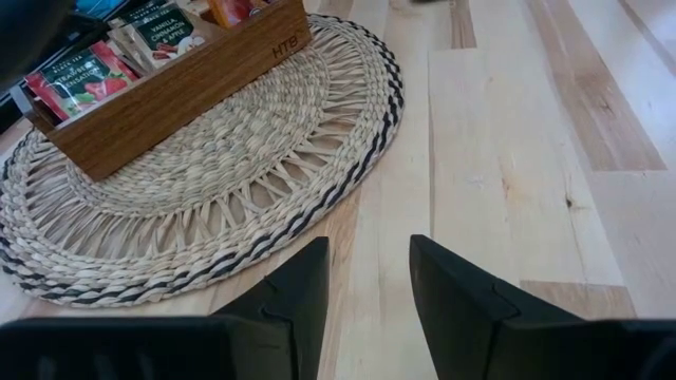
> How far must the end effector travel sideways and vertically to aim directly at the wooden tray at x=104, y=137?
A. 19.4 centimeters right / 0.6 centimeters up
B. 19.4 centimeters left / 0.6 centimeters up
B. 19.4 centimeters left / 0.6 centimeters up
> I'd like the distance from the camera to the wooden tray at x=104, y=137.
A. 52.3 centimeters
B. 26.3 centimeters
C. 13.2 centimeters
B. 26.3 centimeters
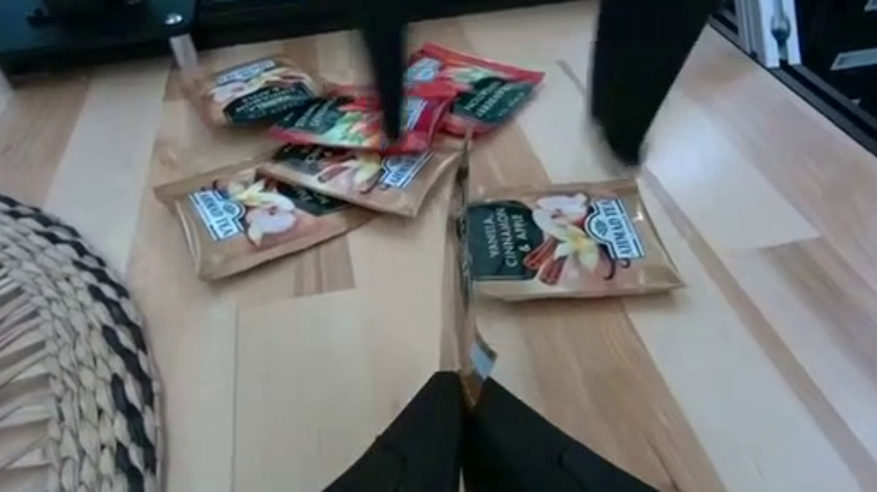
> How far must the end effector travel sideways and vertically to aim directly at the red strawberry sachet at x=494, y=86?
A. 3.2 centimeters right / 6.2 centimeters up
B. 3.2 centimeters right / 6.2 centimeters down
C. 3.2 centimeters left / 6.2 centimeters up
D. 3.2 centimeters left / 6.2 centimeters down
A. 3.2 centimeters right / 6.2 centimeters up
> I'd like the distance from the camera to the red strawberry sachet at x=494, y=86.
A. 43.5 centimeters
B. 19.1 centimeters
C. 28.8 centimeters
C. 28.8 centimeters
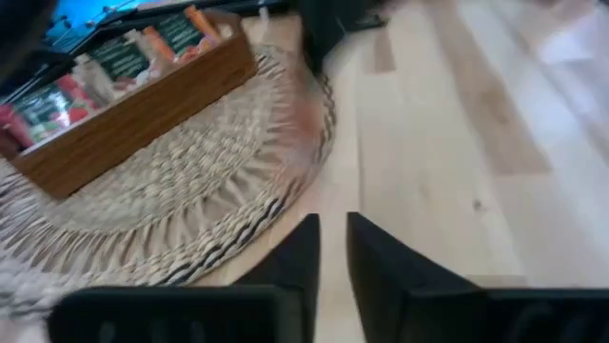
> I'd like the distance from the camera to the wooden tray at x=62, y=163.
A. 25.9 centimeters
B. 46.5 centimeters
A. 25.9 centimeters
